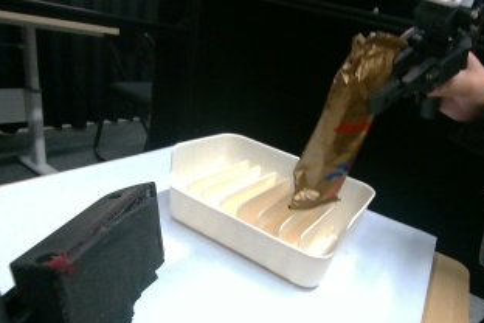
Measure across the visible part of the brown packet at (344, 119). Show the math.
True span ≈ 20.5 cm
Edges: (305, 208), (383, 32)
Span in the image = sqrt((383 - 305)^2 + (208 - 32)^2) = 193 px
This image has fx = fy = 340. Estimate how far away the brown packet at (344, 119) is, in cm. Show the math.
Depth = focal length * true span / span in the image = 340 * 20.5 / 193 = 36.1 cm
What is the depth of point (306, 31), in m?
1.23
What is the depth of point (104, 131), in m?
2.33
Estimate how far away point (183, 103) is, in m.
1.52
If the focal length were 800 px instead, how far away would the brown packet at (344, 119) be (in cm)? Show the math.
Depth = focal length * true span / span in the image = 800 * 20.5 / 193 = 85.0 cm
